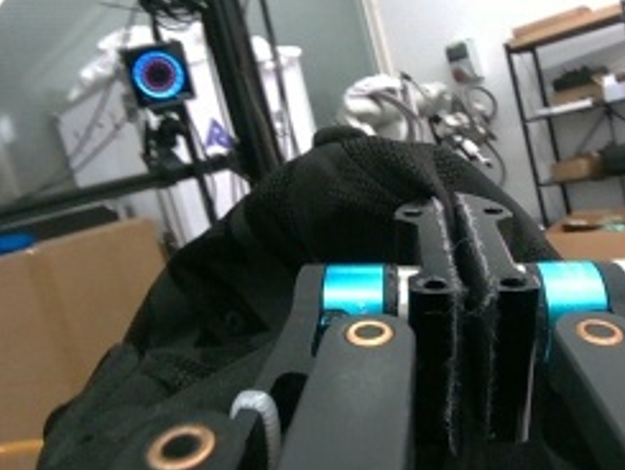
The point at x=396, y=19 and the point at x=590, y=42: which one is nearer to the camera?
=> the point at x=590, y=42
Work out how far the point at x=338, y=11 is from the camera's viewpoint.
=> 3.80 meters
The point at x=62, y=116 and the point at x=480, y=93: which is further from the camera?
=> the point at x=480, y=93
